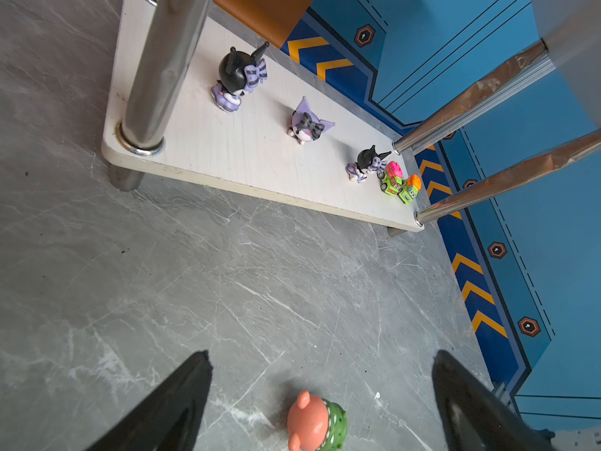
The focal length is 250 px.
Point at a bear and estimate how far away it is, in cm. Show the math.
Pixel: (316, 424)
Edges: (287, 420), (346, 420)
Size in pixels = 346 − 287 = 59 px
Actual size ≈ 6.1 cm
Depth = focal length × actual size ÷ size in pixels = 250 × 6.1 ÷ 59 = 25.8 cm
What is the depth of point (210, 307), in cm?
24.4
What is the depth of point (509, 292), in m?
0.70
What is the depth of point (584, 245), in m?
0.61
